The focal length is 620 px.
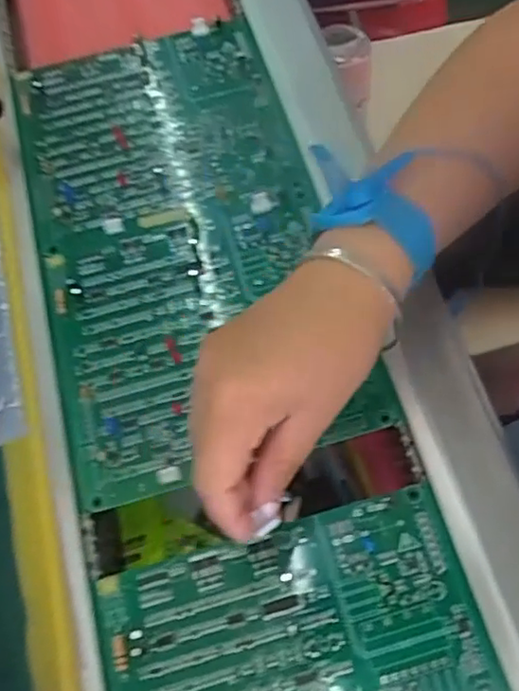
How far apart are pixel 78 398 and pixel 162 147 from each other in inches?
7.82

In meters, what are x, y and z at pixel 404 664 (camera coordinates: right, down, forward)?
(0.072, 0.158, 0.288)

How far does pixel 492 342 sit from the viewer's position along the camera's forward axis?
584 mm

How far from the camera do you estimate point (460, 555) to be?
31.0 cm

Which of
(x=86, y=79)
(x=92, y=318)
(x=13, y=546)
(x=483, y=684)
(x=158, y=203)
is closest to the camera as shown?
(x=483, y=684)

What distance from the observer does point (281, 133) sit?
0.459m

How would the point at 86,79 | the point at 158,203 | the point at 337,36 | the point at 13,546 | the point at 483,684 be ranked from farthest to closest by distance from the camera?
the point at 337,36 → the point at 86,79 → the point at 158,203 → the point at 13,546 → the point at 483,684

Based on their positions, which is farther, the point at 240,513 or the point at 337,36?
the point at 337,36

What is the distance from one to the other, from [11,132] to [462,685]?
463 millimetres

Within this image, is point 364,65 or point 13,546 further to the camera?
point 364,65

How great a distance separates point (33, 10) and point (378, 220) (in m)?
0.581

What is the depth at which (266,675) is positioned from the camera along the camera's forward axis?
11.49 inches

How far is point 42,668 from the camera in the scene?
0.971ft

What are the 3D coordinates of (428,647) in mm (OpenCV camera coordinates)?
(84, 151, 290)

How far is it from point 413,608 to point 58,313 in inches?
10.86

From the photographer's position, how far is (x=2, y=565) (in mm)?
321

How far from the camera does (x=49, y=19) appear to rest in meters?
0.695

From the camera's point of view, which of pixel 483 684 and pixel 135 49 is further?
pixel 135 49

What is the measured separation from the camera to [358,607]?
0.993 feet

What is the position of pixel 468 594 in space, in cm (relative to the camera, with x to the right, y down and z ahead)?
(10.7, 12.8, 30.0)

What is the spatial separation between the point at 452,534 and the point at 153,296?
0.232 meters

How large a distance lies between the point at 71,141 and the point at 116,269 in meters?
0.122

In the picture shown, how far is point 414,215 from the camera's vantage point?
0.895 feet
